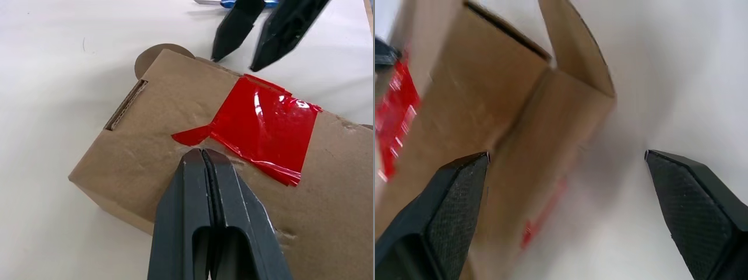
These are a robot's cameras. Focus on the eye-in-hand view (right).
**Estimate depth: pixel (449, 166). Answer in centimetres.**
7.5 centimetres.

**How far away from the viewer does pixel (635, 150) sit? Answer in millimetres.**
106 millimetres.

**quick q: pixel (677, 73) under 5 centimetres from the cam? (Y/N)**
N.

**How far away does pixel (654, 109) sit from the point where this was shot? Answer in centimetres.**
10.4 centimetres.

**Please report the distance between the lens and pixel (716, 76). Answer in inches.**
3.7 inches.

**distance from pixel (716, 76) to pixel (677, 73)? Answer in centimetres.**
1.5 centimetres.

